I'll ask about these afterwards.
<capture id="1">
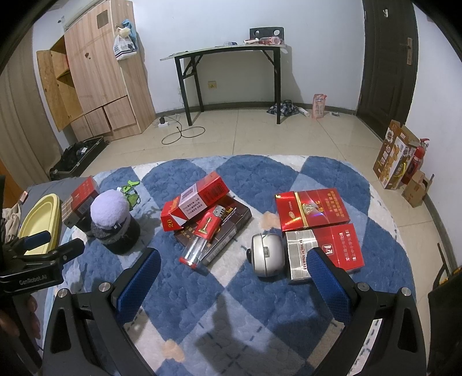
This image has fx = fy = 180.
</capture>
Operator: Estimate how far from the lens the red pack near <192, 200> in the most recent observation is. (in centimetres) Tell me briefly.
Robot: It's about 24.9 centimeters away.
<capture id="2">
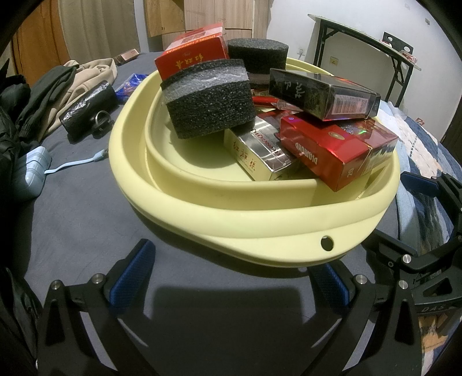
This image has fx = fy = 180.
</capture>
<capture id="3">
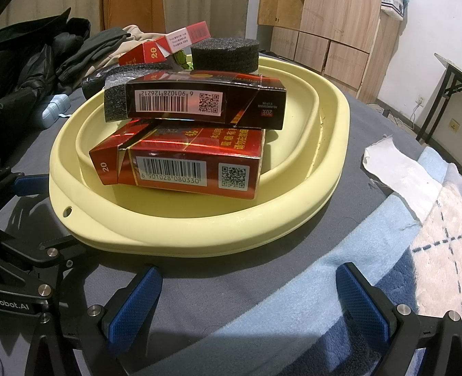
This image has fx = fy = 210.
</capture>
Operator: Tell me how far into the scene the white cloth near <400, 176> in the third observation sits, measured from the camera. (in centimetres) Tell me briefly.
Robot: 14.6 centimeters from the camera.
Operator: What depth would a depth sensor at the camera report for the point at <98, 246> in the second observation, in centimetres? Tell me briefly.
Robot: Estimated at 10.3 centimeters.
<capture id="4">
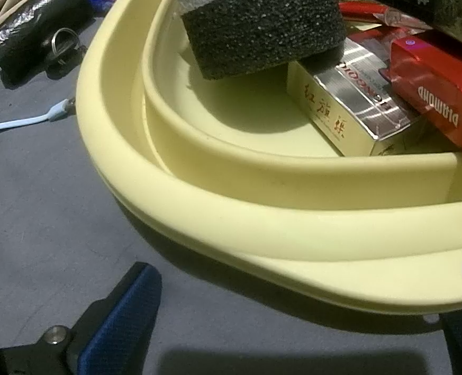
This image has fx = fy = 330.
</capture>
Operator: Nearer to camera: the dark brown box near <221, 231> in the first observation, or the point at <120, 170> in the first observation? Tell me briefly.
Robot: Closer: the dark brown box near <221, 231> in the first observation
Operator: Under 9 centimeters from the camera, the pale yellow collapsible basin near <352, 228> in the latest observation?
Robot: yep
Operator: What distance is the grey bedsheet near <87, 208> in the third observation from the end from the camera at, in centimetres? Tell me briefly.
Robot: Somewhere near 11.6 centimeters.
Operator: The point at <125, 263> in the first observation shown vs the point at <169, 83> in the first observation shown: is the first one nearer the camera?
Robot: yep
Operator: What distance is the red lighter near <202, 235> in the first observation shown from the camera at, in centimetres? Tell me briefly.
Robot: That's 23.5 centimeters.
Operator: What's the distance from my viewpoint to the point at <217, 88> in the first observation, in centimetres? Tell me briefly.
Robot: It's roughly 166.9 centimeters from the lens.
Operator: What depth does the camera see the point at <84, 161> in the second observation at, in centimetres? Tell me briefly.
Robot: The camera is 13.8 centimeters from the point at <84, 161> in the second observation.
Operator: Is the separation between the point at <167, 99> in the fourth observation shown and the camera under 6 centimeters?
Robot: nope
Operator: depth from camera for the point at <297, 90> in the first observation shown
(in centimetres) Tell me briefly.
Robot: Estimated at 162.0 centimeters.
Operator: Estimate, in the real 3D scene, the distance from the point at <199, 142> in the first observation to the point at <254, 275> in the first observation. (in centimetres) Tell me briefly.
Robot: The distance is about 127.8 centimeters.
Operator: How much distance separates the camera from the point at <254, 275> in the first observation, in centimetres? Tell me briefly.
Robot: Its depth is about 22.1 centimeters.
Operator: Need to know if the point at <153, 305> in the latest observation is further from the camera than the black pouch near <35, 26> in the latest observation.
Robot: nope
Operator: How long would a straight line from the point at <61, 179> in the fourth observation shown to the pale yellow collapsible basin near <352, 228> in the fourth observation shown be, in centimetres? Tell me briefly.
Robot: That's roughly 13.3 centimeters.
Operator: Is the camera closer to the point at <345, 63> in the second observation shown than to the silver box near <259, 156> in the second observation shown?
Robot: nope
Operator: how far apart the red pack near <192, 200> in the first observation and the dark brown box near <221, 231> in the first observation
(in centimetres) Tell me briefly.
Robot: The distance is about 5.9 centimeters.
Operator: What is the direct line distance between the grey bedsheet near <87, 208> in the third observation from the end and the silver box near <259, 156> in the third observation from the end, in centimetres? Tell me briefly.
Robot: roughly 14.6 centimeters
